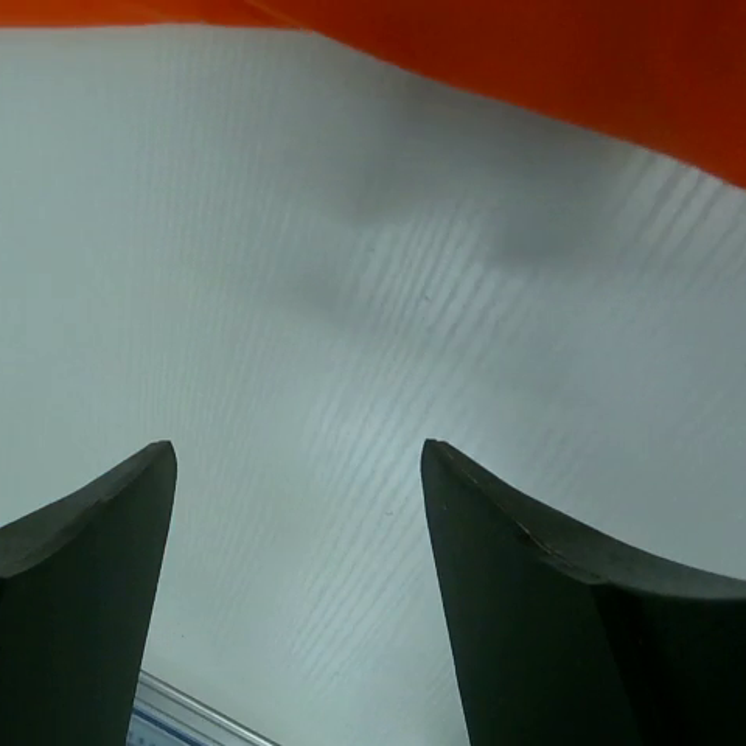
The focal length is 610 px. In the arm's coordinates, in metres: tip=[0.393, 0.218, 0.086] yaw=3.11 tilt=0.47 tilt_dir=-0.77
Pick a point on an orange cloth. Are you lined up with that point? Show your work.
Orange cloth: at (689, 78)
Spot straight below the gripper: (372, 325)
Gap right in the image ≈ 0.071 m
Gap up in the image ≈ 0.080 m
Image right, in the arm's axes = (cos(yaw), sin(yaw)) = (cos(3.11), sin(3.11)) = (-1.000, 0.032)
Image up, in the arm's axes = (-sin(yaw), cos(yaw)) = (-0.032, -1.000)
Move = gap right · image right + gap up · image up = 0.071 · (-1.000, 0.032) + 0.080 · (-0.032, -1.000) = (-0.074, -0.078) m
New position = tip + move = (0.393, 0.218) + (-0.074, -0.078) = (0.319, 0.140) m
Distance to move = √((-0.074)² + (-0.078)²) = 0.108 m
Lined up (within 0.02 m)? 0.108 ≥ 0.02, so no
